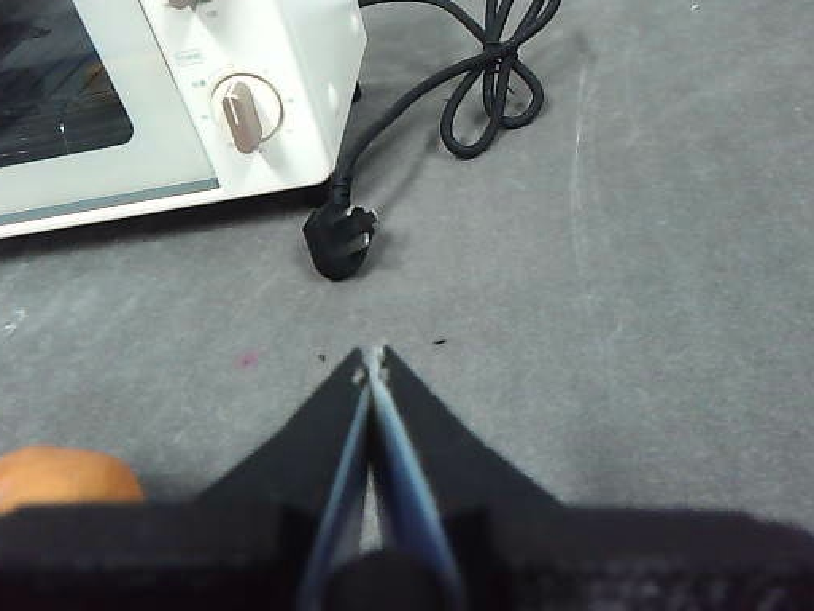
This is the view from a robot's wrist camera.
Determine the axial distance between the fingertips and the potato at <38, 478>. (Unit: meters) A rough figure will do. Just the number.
0.06
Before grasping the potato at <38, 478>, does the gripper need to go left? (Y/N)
Y
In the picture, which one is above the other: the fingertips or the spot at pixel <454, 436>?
the fingertips
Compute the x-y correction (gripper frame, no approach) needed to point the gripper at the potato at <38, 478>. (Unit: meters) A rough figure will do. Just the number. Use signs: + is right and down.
[-0.10, 0.08]
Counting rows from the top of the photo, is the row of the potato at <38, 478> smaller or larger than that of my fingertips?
larger
